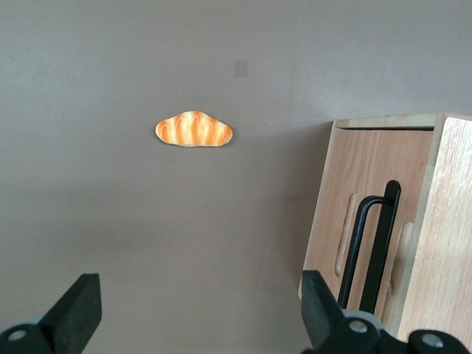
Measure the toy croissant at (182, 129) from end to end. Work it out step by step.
Real size ~ 13.5 cm
Opposite edges: (155, 129), (232, 129)
Size in the image = 232 - 155 = 77 px
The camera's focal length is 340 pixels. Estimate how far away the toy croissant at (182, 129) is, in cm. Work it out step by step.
Depth = focal length * real size / size in the image = 340 * 13.5 / 77 = 59.6 cm
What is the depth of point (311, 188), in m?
0.637
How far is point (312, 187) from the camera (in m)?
0.637
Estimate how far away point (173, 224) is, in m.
0.639
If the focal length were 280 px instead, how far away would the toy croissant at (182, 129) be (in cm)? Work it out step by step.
Depth = focal length * real size / size in the image = 280 * 13.5 / 77 = 49.1 cm
